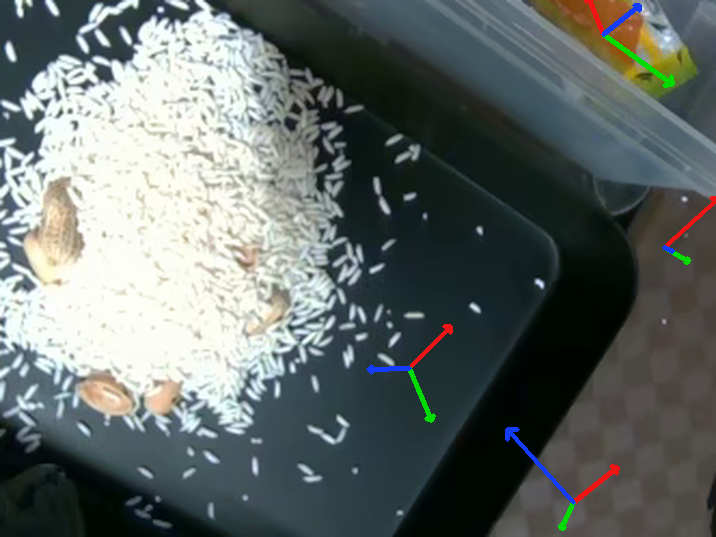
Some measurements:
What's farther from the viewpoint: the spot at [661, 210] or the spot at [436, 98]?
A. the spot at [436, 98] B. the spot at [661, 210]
B
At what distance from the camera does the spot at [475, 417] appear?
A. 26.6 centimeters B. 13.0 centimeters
A
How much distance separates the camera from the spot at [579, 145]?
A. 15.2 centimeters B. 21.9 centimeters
B
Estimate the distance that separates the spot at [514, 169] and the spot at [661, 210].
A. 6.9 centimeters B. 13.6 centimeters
A
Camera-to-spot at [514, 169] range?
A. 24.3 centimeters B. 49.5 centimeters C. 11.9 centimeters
A
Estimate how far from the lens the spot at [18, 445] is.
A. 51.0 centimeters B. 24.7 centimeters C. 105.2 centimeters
B
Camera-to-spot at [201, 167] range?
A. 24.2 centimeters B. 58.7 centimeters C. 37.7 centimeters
A
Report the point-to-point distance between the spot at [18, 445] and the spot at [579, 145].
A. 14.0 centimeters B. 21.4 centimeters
B
